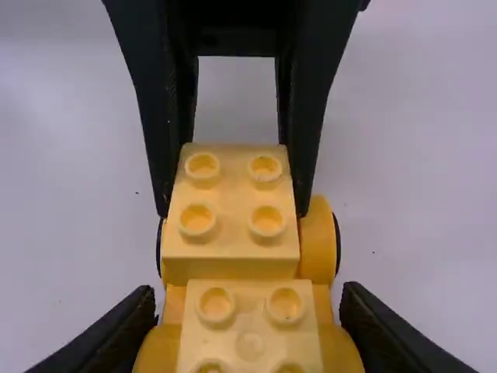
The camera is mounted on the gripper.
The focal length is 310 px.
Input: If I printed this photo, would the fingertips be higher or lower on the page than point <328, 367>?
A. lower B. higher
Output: B
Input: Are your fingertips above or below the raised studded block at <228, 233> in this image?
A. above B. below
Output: B
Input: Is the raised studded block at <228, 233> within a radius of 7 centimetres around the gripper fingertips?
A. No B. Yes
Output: B
